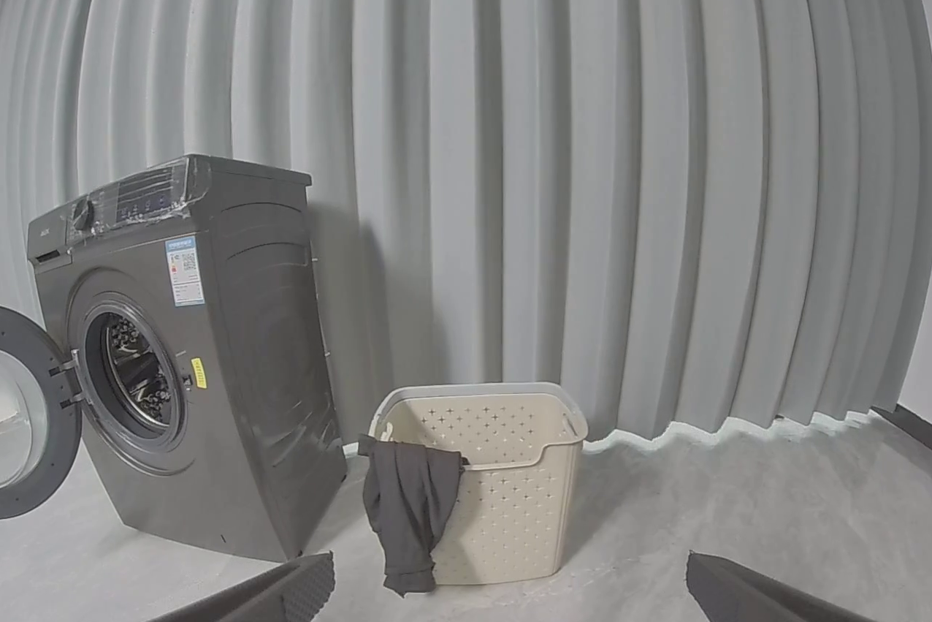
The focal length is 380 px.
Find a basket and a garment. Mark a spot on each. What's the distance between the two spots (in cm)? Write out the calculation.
Basket: pixel (518, 435), depth ≈ 86.7 cm
Garment: pixel (410, 482), depth ≈ 56.6 cm
Gap in the image plane ≈ 18.1 cm
Depth gap = 86.7 − 56.6 = 30.1 cm
Total distance = √(gap in the image plane² + depth gap²) = √(18.1² + 30.1²) = 35.1 cm
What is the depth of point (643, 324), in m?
1.116
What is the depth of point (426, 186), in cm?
100.1
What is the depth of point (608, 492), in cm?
99.9
